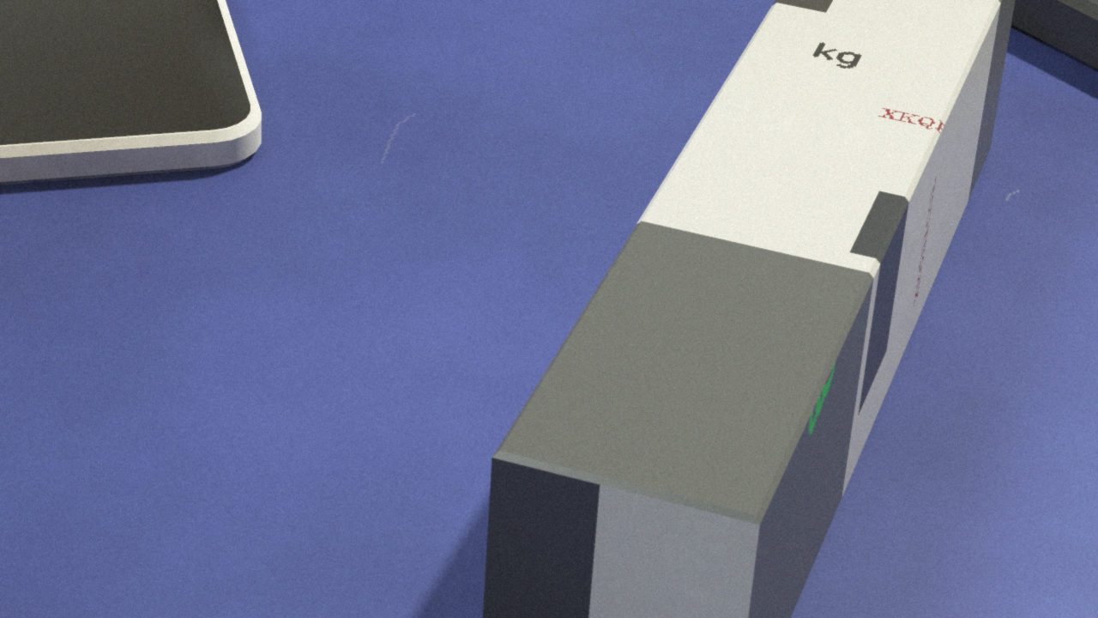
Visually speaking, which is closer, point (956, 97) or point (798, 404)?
point (798, 404)

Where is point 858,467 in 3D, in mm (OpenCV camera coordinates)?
(50, 25, 443)

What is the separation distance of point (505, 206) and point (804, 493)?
0.420 ft

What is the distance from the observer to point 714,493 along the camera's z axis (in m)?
0.363

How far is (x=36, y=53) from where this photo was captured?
1.723 ft

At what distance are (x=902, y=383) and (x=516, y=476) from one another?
115 millimetres

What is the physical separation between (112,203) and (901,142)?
0.478 feet

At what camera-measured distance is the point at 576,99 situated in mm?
539

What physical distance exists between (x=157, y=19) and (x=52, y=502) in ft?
0.476

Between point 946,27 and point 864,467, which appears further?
point 946,27

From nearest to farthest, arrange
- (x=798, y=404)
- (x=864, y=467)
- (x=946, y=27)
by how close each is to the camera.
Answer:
(x=798, y=404) < (x=864, y=467) < (x=946, y=27)

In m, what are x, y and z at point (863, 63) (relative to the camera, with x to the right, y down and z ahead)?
(0.053, -0.042, 0.467)

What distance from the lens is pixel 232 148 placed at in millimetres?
506

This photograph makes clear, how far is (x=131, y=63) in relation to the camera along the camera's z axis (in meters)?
0.524

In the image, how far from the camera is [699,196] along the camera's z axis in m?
0.427

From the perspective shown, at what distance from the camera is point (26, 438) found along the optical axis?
0.437 metres

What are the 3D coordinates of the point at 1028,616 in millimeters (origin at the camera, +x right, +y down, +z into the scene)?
(72, 46, 414)

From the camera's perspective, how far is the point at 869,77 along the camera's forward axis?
0.463 metres

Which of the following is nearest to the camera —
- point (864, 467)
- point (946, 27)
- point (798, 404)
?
point (798, 404)

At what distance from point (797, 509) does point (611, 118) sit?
6.30 inches

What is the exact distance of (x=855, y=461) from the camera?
441 millimetres

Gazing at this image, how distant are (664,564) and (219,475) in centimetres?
9.3
